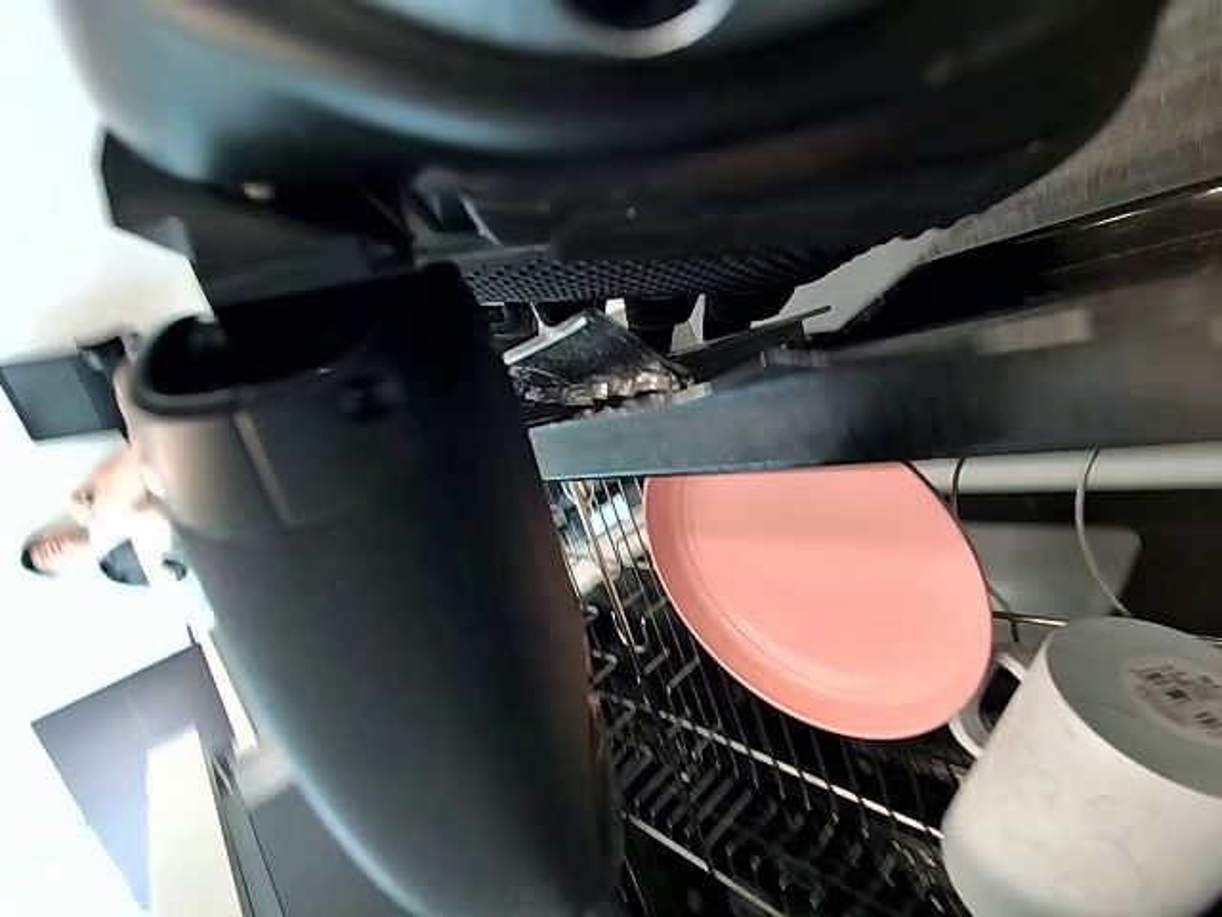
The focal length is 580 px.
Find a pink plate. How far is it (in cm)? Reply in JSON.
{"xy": [829, 583], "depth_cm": 31.0}
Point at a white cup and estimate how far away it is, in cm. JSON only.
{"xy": [1083, 812], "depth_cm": 16.6}
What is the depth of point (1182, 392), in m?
0.073
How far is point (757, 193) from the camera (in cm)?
4.9
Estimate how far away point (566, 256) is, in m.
0.056
